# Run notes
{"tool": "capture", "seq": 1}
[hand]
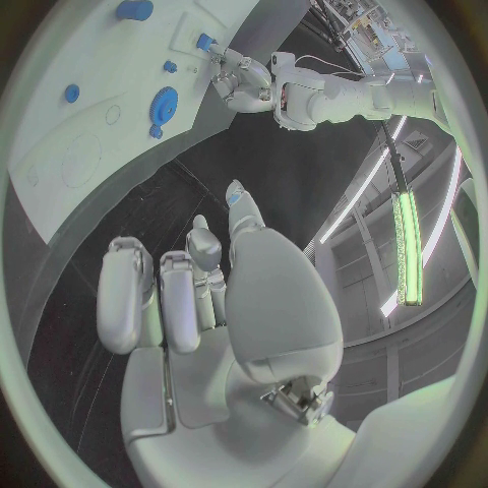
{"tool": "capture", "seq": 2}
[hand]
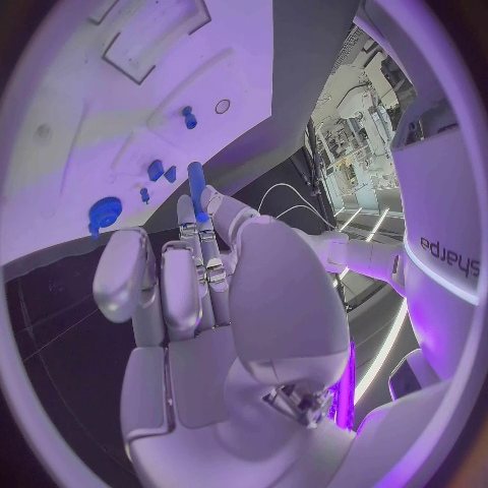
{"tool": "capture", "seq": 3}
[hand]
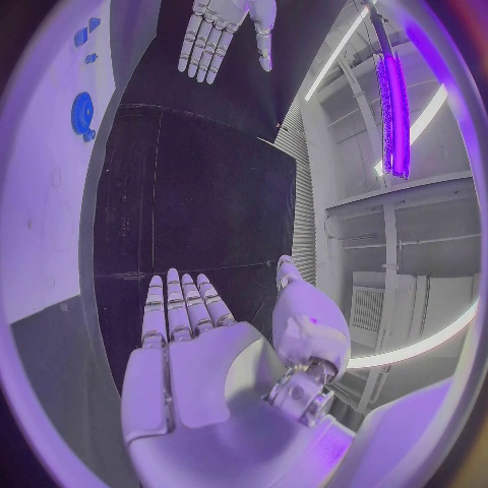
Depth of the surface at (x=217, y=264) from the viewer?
852 mm
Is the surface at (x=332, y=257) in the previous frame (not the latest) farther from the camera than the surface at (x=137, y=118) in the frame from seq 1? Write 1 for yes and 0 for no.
1
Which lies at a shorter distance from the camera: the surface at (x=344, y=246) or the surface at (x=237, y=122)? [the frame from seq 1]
the surface at (x=237, y=122)
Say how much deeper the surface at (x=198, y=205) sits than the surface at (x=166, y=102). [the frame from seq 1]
751 mm
